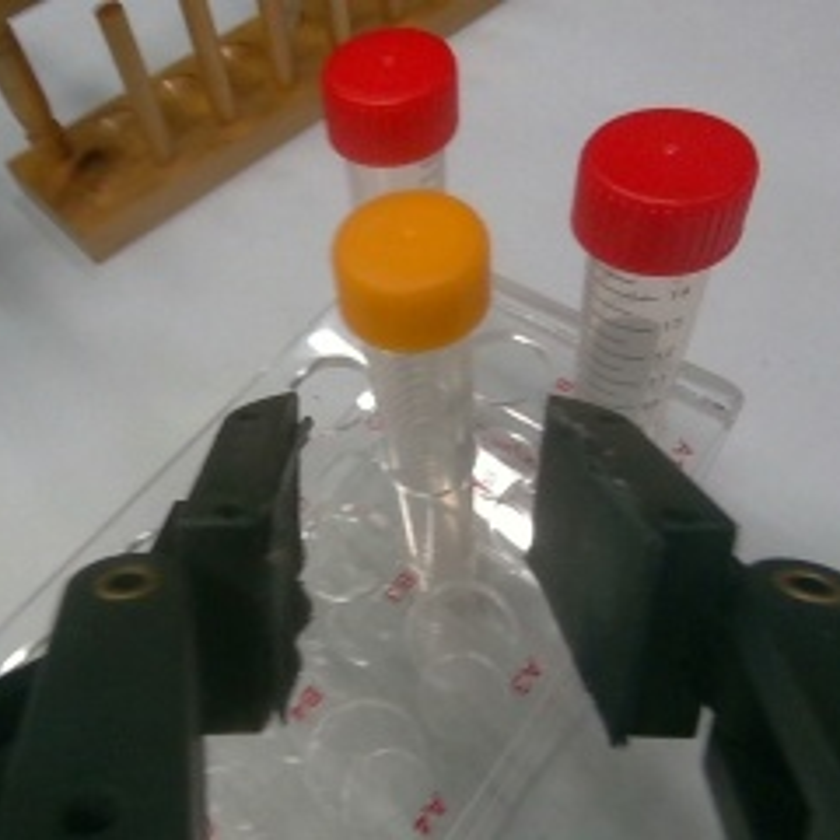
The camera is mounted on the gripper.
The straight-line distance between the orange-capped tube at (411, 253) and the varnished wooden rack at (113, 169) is 23.3 centimeters.
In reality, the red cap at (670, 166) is 2.0 centimeters wide.
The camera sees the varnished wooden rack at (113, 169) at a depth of 29.4 centimeters.
